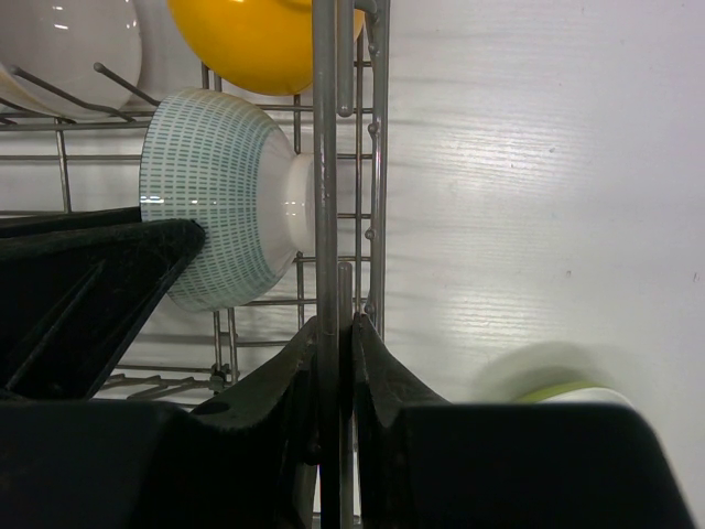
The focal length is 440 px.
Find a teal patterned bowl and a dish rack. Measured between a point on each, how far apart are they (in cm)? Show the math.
Teal patterned bowl: pixel (218, 168), depth: about 17.7 cm
Dish rack: pixel (172, 380), depth: about 34.8 cm
Offset in the image plane: about 16.0 cm
Depth offset = 34.8 - 17.7 = 17.1 cm
Straight-line distance = sqrt(offset in the image plane^2 + depth offset^2) = sqrt(16.0^2 + 17.1^2) = 23.4 cm
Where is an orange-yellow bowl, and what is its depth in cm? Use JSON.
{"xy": [256, 43], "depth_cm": 20.9}
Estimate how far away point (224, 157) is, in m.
0.178
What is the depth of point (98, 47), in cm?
28.5
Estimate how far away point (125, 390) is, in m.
0.350
